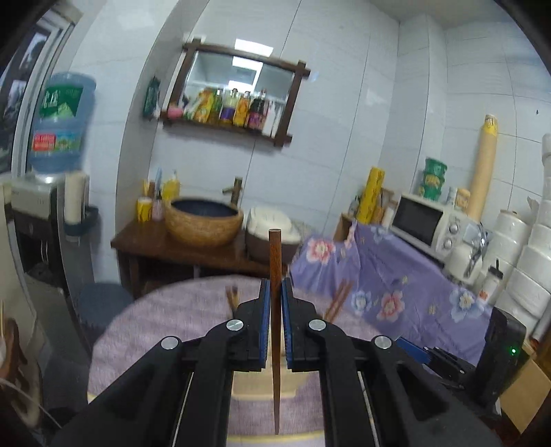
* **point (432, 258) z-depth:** 80.2 centimetres
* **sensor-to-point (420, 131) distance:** 98.0 centimetres
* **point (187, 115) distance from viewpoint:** 91.5 centimetres
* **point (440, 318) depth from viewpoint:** 57.9 centimetres
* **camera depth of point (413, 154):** 105.1 centimetres
